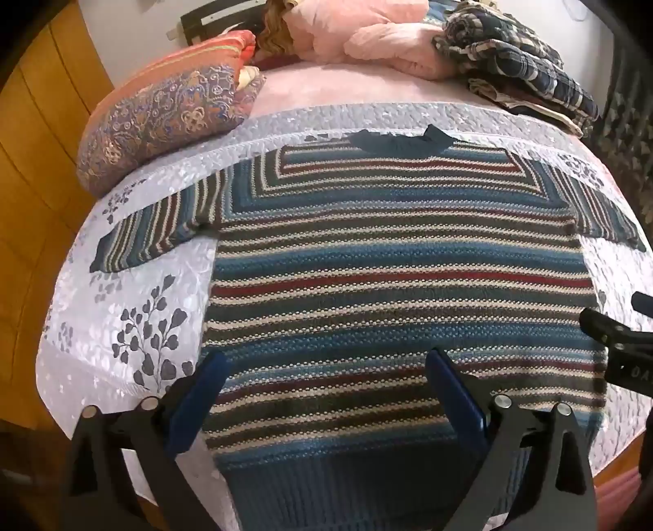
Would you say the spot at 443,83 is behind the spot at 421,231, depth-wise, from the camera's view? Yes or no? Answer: yes
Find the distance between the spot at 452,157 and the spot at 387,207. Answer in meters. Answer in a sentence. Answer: distance from the spot at 452,157 to the spot at 387,207 is roughly 0.170 m
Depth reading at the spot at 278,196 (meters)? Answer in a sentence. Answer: The range from the camera to the spot at 278,196 is 0.339 m.
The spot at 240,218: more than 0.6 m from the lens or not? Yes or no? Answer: no
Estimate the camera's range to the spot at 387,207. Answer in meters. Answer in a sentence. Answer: In this image, the depth of the spot at 387,207 is roughly 0.308 m.
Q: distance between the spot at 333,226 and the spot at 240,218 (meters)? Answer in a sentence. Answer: The spot at 240,218 lies at a distance from the spot at 333,226 of about 0.126 m.
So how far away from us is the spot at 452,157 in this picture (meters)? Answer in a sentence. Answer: In camera coordinates, the spot at 452,157 has a depth of 0.339 m.
